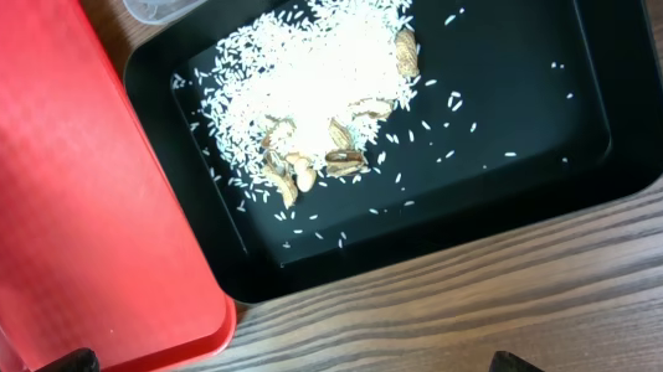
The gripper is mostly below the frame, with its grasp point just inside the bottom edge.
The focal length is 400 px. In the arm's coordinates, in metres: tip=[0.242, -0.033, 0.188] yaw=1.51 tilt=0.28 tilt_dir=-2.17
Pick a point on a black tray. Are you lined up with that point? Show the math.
Black tray: at (590, 141)
Spot straight below the gripper: (362, 195)
Error right in the picture ≈ 0.130 m
Error up in the picture ≈ 0.040 m
Picture right, in the arm's axes = (cos(yaw), sin(yaw)) = (cos(1.51), sin(1.51)) = (0.061, 0.998)
Picture up, in the arm's axes = (-sin(yaw), cos(yaw)) = (-0.998, 0.061)
Move = error right · picture right + error up · picture up = 0.130 · (0.061, 0.998) + 0.040 · (-0.998, 0.061) = (-0.032, 0.132) m
New position = tip + move = (0.242, -0.033) + (-0.032, 0.132) = (0.210, 0.099) m
Length of the move = √((-0.032)² + 0.132²) = 0.136 m
Lined up (within 0.02 m)? 0.136 ≥ 0.02, so no
